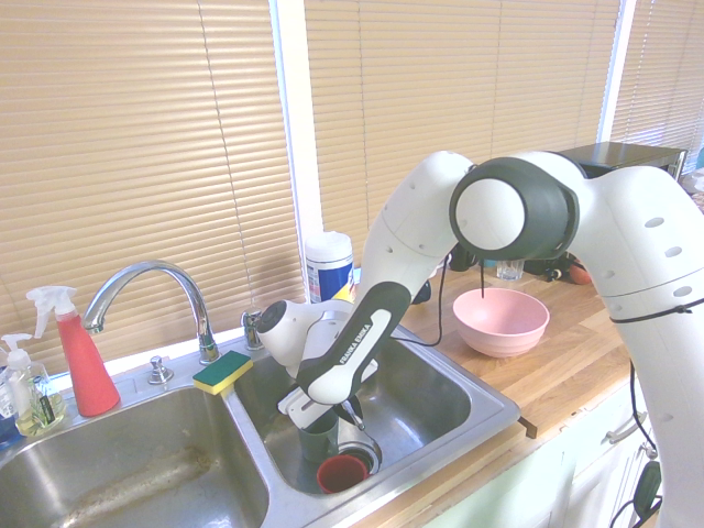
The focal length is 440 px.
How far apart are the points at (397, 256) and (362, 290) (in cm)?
6.8
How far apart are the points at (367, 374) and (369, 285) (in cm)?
36.0
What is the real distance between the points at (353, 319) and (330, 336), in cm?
11.9
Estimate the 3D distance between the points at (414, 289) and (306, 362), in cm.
21.4
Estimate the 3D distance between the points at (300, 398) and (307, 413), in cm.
4.1
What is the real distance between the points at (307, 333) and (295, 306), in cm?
5.1
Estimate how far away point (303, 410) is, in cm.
83.7
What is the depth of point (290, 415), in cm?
82.4
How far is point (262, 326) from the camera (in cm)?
74.3
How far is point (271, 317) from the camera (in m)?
0.74
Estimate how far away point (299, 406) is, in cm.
82.6
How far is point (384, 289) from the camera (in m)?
0.56
